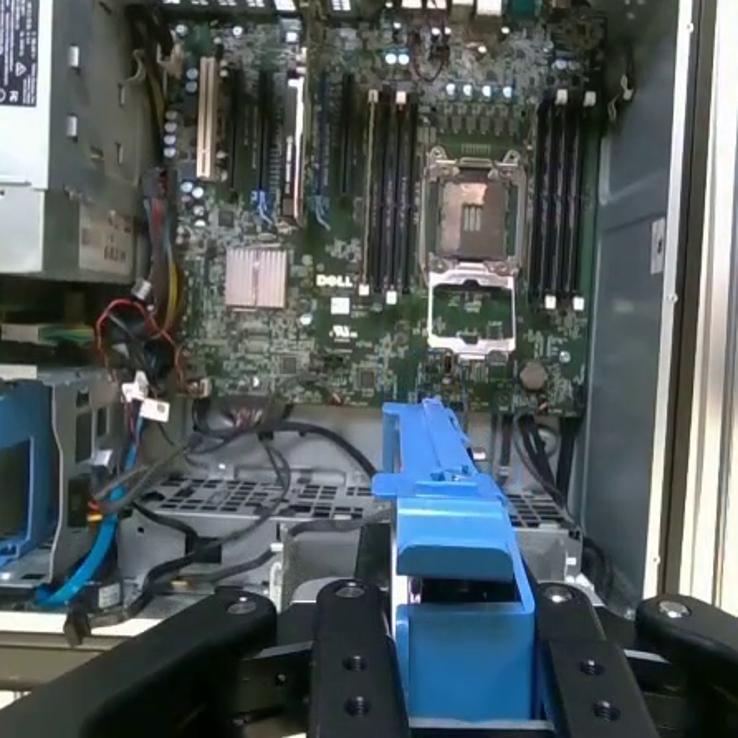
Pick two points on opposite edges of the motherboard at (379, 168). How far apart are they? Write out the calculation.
Actual size ≈ 29.4 cm
Edges: (369, 403), (387, 8)
Size in the image = √((387 - 369)² + (403 - 8)²) = 395 px
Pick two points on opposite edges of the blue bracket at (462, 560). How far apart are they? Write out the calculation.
Actual size ≈ 2.1 cm
Edges: (396, 570), (519, 552)
Size in the image = √((519 - 396)² + (570 - 552)²) = 124 px
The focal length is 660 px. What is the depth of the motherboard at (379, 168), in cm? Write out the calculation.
Depth = focal length · actual size / size in the image = 660 · 29.4 / 395 = 49.1 cm
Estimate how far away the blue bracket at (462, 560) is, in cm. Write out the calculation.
Depth = focal length · actual size / size in the image = 660 · 2.1 / 124 = 11.2 cm
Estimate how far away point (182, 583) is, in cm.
39.6
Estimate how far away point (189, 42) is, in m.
0.48
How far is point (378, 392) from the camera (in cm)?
50.1
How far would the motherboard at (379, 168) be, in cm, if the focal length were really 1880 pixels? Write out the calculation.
Depth = focal length · actual size / size in the image = 1880 · 29.4 / 395 = 139.9 cm
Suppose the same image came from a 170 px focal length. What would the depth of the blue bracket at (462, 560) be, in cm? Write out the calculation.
Depth = focal length · actual size / size in the image = 170 · 2.1 / 124 = 2.9 cm
